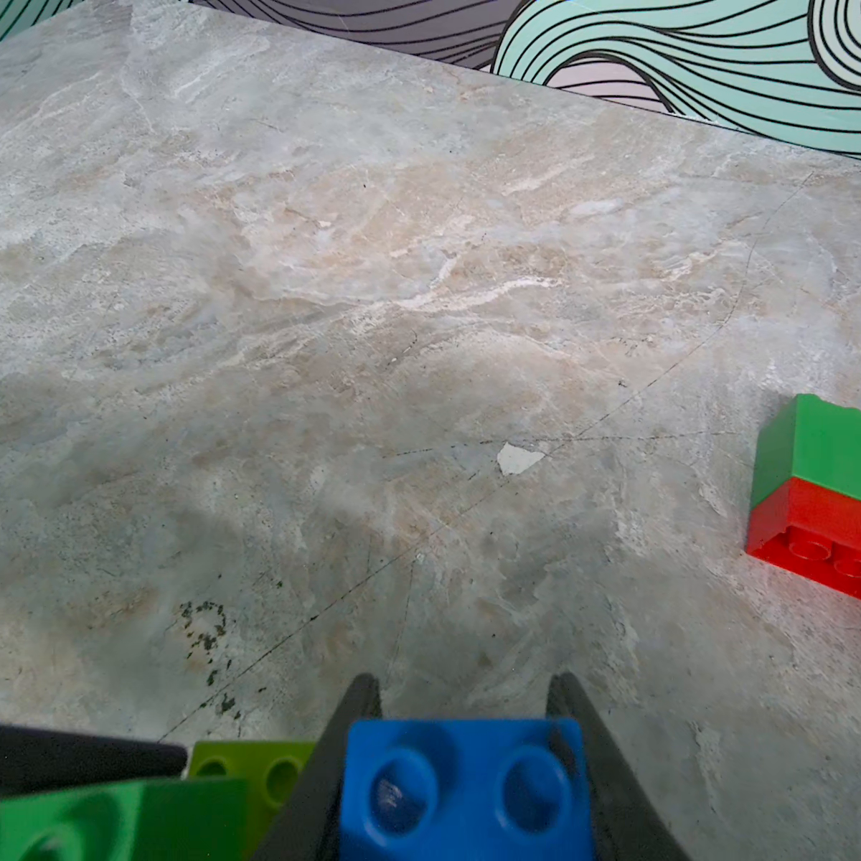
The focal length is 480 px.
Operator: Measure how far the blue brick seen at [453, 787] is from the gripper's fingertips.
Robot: 3.1 cm
